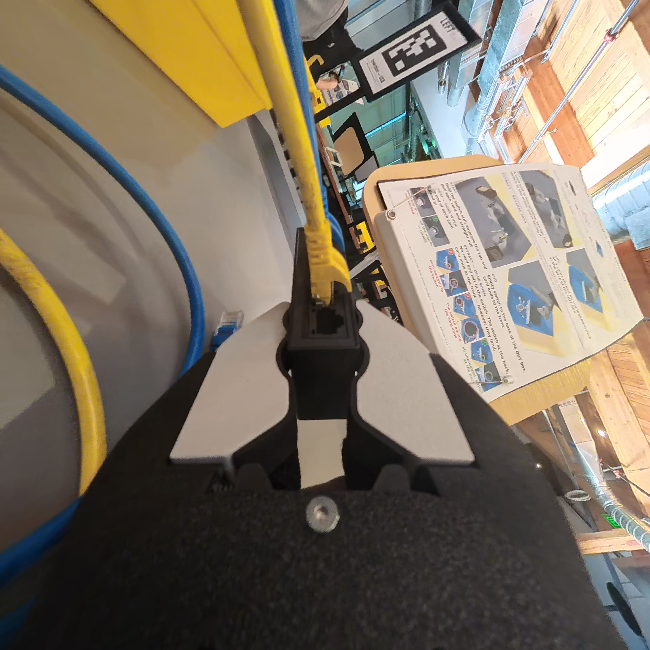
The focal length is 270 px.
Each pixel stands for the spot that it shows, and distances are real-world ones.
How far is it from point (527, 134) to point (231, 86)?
5.67 m

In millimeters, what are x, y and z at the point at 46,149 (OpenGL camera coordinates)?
(-109, 69, -107)

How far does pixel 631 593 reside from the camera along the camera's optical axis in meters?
3.94

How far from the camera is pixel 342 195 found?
2.27 metres

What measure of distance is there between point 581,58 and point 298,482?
4.83m

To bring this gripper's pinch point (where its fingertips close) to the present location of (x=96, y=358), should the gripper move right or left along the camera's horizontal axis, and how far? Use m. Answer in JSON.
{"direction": "left", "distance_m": 0.081}

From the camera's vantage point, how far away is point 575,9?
2.77 m

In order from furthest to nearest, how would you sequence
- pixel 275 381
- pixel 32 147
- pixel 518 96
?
pixel 518 96, pixel 32 147, pixel 275 381

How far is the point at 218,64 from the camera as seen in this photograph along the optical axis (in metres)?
0.21

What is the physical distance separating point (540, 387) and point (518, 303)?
0.10m

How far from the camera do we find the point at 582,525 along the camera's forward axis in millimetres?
4935

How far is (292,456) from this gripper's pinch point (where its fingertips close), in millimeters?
115

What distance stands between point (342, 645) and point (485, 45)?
19.070 ft

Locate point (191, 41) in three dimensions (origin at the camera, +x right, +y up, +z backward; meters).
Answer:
(-0.094, 0.199, -0.191)

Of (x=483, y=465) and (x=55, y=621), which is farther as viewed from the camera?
(x=483, y=465)

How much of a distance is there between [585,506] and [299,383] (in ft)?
24.51

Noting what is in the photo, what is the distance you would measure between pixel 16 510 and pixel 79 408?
0.03m

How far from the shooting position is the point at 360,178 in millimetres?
3190

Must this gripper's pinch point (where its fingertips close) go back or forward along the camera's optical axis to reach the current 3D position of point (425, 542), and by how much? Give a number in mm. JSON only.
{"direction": "back", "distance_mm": 98}

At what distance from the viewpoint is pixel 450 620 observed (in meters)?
0.04

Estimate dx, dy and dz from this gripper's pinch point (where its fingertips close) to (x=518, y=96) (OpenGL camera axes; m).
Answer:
(2.425, 2.846, -3.267)

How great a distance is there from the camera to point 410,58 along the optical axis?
0.79 m

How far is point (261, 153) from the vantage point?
1.325 ft

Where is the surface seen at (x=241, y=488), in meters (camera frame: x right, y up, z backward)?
(-0.017, -0.033, -0.056)

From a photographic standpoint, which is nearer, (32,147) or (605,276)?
(32,147)

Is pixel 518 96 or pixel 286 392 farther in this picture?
pixel 518 96

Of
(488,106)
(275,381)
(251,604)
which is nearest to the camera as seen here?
(251,604)
